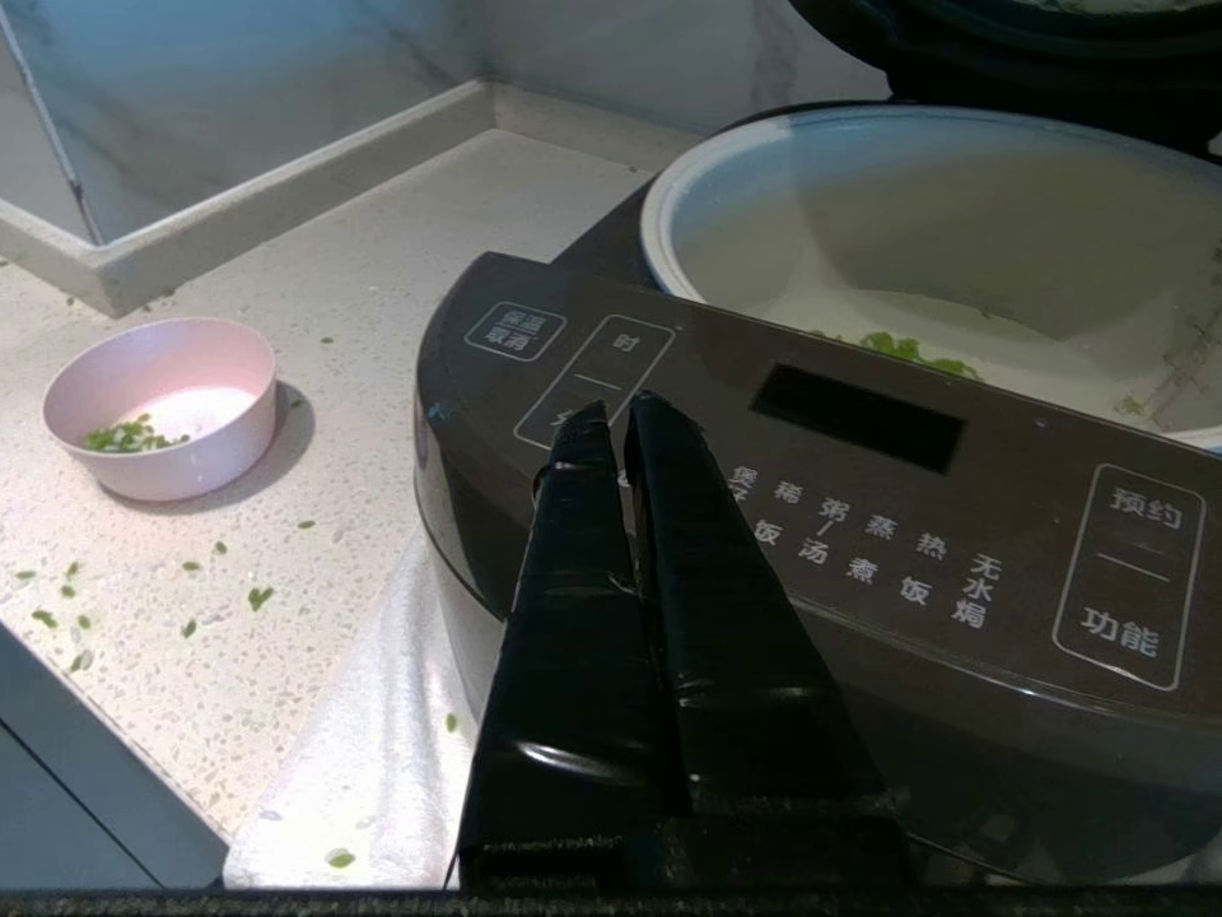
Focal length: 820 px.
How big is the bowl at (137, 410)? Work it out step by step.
Actual size ~ 12.0 cm
Endpoints: (43, 410), (274, 410)
Apparent size = 274 - 43 = 231 px
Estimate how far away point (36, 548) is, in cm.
41.0
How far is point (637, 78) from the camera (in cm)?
70.0
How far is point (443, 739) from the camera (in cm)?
32.7
